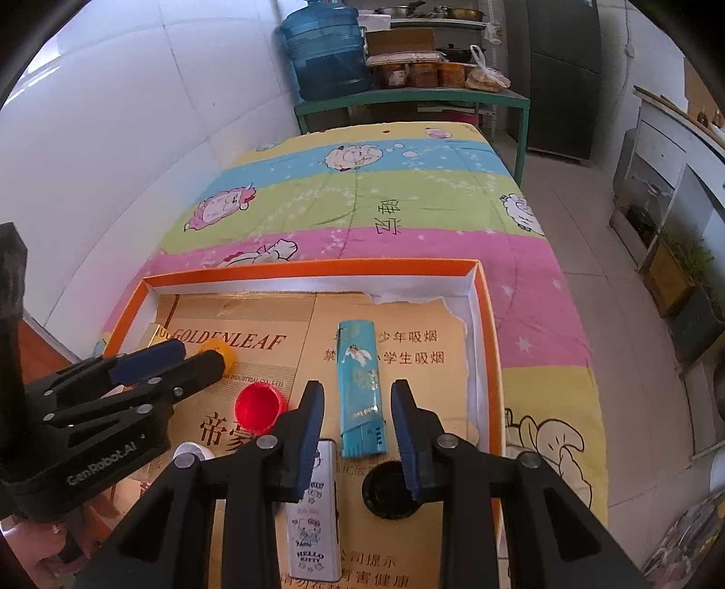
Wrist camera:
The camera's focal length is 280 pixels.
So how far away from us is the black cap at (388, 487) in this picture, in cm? roughly 11.2 cm
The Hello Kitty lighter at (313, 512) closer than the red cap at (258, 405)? yes
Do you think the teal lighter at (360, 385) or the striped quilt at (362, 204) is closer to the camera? the teal lighter
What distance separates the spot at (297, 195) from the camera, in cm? roughly 30.8 cm
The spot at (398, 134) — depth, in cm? roughly 40.2 cm
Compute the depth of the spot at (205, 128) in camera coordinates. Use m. roughly 0.400 m
